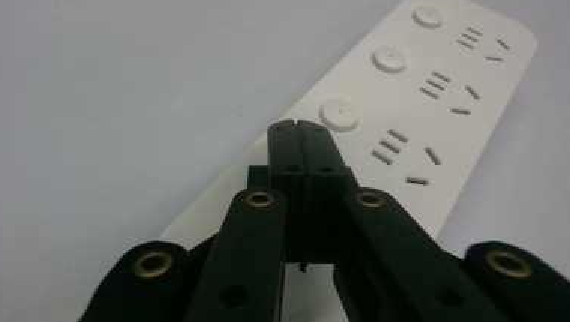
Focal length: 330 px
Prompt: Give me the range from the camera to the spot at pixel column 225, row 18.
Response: About 20.9cm.

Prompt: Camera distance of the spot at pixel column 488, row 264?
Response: About 6.2cm.

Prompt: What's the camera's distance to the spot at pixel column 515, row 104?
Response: About 18.7cm.

